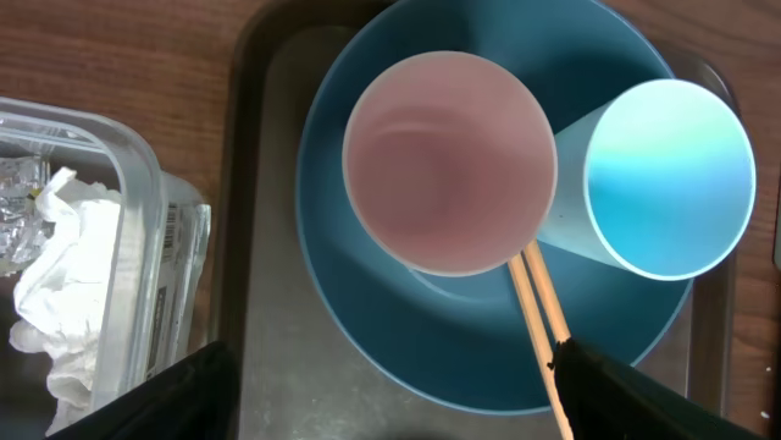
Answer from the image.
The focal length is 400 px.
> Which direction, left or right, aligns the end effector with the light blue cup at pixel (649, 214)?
right
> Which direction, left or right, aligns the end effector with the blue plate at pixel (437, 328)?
right
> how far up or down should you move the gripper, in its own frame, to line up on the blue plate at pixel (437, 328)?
down 7.3 cm
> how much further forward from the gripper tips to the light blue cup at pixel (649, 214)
approximately 9.8 cm
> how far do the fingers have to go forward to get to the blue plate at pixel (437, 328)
approximately 9.5 cm
